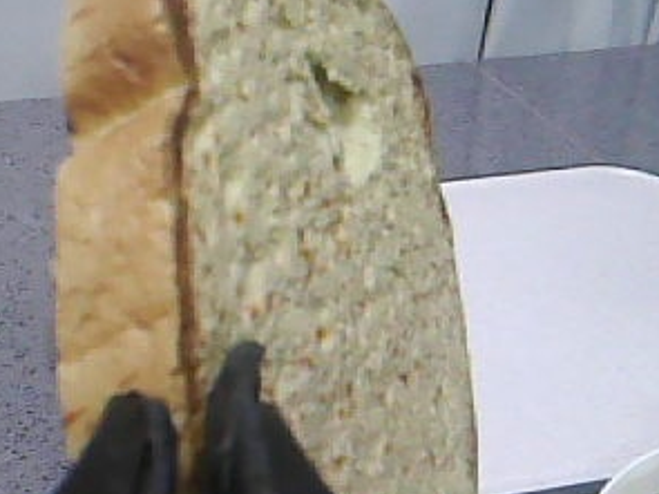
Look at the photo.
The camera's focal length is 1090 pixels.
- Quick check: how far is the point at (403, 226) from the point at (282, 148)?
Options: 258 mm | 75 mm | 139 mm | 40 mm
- 40 mm
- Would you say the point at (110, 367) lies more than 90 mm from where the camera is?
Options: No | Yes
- Yes
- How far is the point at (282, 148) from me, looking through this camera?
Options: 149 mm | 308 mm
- 149 mm
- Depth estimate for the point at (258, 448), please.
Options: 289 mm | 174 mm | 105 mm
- 105 mm
